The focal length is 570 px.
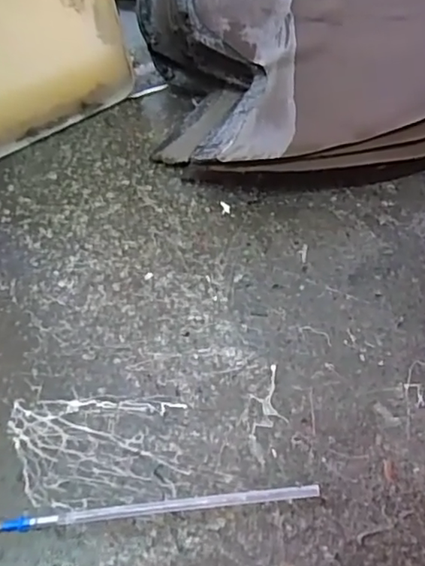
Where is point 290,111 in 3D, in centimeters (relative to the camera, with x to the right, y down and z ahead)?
(3.9, -8.5, 27.9)

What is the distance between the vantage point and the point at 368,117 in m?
0.275

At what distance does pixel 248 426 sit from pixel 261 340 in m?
0.038

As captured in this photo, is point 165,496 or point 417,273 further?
point 417,273

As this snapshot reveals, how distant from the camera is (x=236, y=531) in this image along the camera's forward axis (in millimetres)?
218

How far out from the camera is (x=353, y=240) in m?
0.273

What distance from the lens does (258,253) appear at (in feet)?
0.898

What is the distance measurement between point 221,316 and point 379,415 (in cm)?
8.0

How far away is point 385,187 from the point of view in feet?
0.936

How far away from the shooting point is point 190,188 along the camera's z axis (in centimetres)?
29.5

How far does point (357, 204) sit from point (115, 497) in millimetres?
174

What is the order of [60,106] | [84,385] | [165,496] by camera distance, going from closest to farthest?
[165,496], [84,385], [60,106]

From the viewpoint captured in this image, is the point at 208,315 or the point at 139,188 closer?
the point at 208,315

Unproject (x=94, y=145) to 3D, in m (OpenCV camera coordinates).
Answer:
(-0.064, -0.075, 0.313)

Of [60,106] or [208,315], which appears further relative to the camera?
[60,106]

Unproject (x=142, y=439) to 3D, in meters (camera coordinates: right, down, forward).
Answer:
(-0.028, 0.064, 0.237)

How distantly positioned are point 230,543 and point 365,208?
16.5cm

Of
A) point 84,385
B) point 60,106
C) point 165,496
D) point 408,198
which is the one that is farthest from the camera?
point 60,106

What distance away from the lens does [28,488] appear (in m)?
0.232

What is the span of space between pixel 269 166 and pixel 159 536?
0.168 m

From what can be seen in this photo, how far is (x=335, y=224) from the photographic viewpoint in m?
0.277

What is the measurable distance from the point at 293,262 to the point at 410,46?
0.450 feet

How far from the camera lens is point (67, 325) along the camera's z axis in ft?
0.866
